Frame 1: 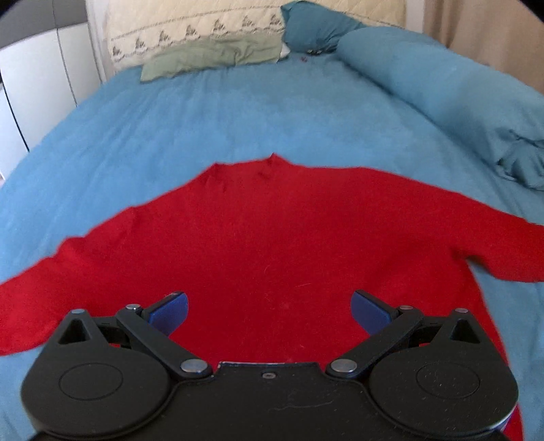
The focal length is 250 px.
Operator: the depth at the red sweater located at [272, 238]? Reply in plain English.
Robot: The red sweater located at [272, 238] sits about 274 millimetres away.
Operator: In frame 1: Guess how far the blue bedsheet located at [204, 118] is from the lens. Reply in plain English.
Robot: Looks like 497 millimetres.
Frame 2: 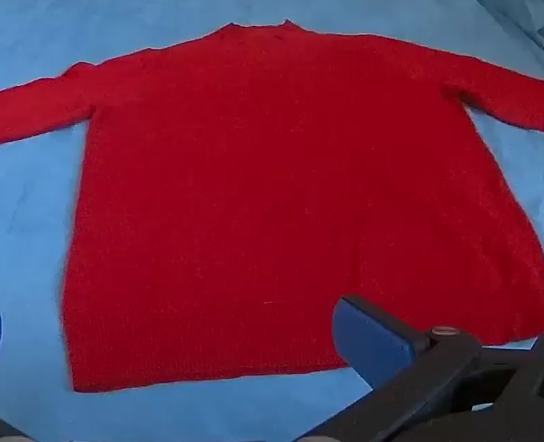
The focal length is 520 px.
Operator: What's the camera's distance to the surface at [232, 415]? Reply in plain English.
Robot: That's 330 millimetres.
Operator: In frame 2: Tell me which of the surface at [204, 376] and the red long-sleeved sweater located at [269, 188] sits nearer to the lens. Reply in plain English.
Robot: The surface at [204, 376] is closer to the camera.
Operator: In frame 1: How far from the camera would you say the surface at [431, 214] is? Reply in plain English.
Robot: Around 284 millimetres.
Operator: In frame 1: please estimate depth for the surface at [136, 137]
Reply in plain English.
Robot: Somewhere near 469 millimetres.
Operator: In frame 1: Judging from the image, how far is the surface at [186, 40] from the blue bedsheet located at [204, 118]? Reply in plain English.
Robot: My estimate is 1018 millimetres.
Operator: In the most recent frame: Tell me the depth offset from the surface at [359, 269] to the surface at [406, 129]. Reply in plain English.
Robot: 146 millimetres.
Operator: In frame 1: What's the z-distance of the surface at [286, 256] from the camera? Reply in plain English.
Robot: I'd say 257 millimetres.
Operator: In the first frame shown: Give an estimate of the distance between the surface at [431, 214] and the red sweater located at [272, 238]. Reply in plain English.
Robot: About 212 millimetres apart.
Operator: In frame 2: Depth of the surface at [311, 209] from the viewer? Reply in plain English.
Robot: I'd say 473 millimetres.
